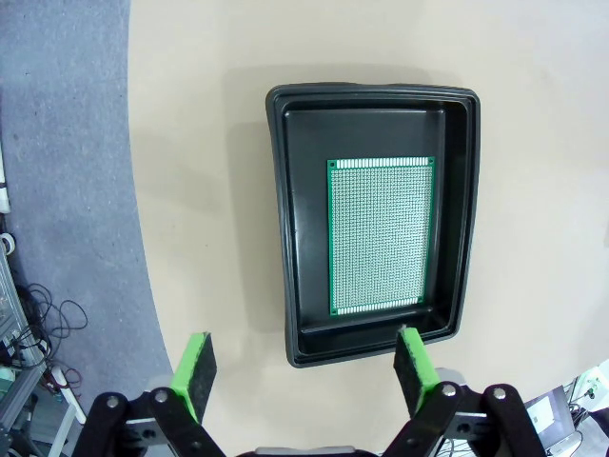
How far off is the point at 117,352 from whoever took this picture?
1213 millimetres.
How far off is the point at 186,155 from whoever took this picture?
208 millimetres.
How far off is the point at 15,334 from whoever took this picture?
934 millimetres.
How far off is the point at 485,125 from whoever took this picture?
231 millimetres.
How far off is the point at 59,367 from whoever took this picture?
1190 millimetres.
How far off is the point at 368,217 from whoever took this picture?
238 millimetres.
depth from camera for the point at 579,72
226 millimetres.
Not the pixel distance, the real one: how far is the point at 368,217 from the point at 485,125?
120 millimetres.
